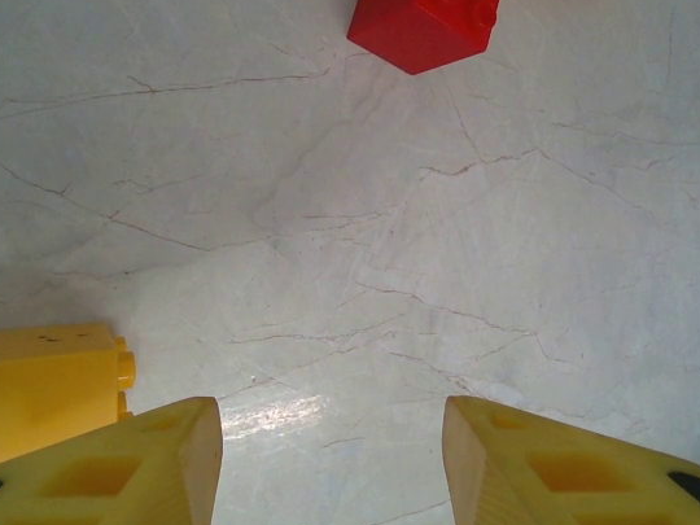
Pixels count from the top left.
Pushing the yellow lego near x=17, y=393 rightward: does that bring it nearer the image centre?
Yes.
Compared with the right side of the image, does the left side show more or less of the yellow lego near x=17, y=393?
More.
